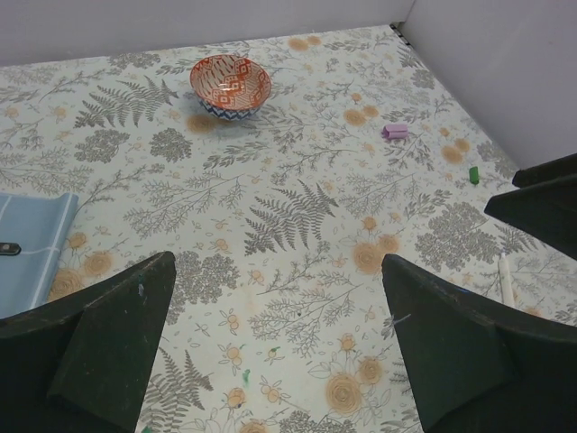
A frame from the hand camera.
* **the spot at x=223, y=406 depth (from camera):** 35.2 centimeters
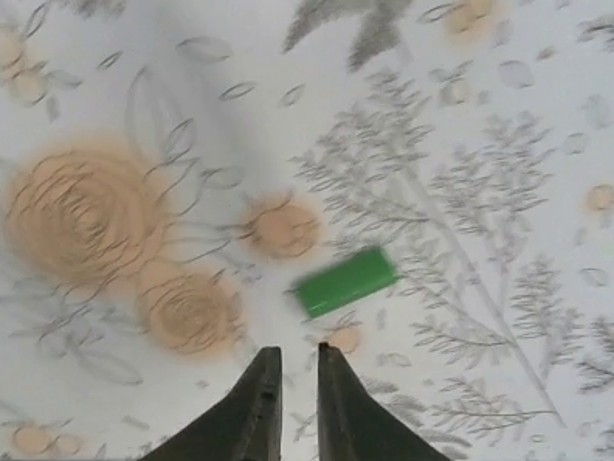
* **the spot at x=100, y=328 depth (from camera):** 18.2 centimeters
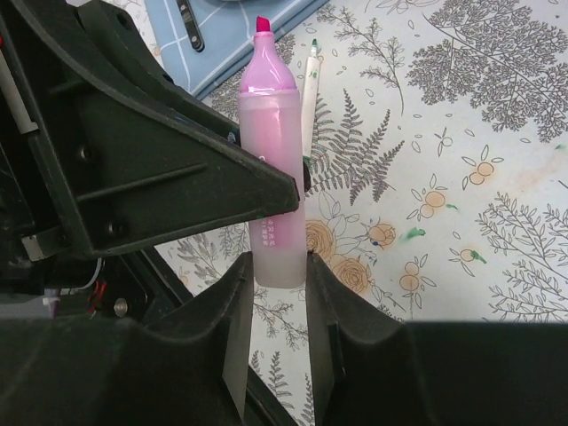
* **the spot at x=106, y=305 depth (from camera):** 38.0 centimeters
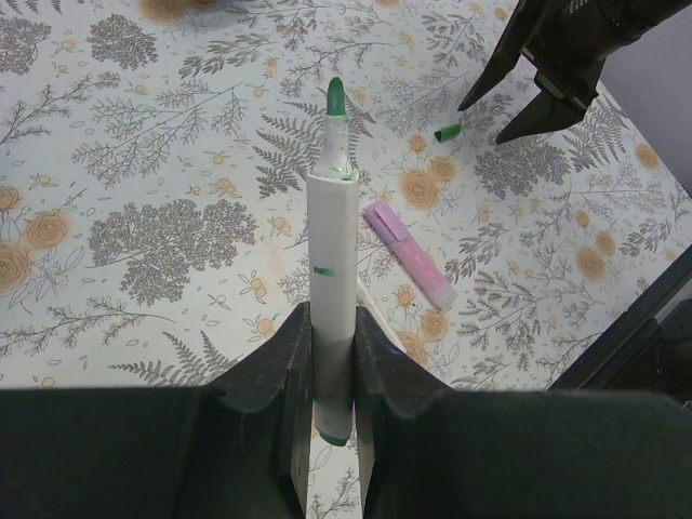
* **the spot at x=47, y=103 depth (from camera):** 35.3 centimeters
